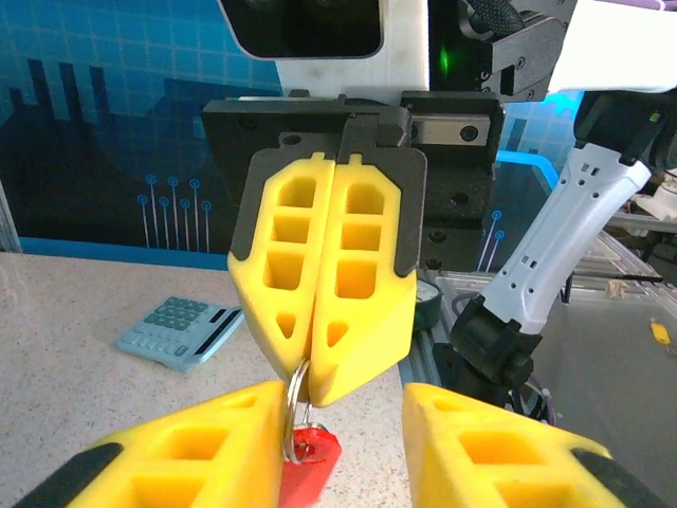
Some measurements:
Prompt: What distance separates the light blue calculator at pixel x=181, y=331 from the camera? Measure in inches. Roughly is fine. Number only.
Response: 21

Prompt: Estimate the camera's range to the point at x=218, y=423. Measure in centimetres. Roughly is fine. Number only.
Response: 7

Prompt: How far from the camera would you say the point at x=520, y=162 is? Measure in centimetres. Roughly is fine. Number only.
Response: 70

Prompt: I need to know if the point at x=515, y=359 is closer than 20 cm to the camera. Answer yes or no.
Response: no

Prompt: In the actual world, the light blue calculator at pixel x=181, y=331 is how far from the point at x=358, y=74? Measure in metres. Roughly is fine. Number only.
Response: 0.49

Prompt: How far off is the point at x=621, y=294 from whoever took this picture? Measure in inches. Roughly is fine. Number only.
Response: 31

